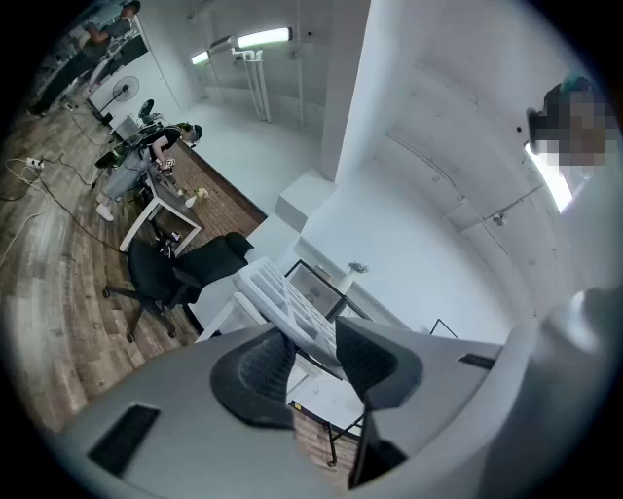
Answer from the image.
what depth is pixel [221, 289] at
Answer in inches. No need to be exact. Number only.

48

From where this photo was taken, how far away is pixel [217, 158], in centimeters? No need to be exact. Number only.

179

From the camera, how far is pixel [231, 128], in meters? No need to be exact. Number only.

2.02

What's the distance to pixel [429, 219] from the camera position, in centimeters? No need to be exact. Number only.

160

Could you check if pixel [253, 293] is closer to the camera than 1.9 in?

No.

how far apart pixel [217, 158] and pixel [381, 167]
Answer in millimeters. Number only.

2399

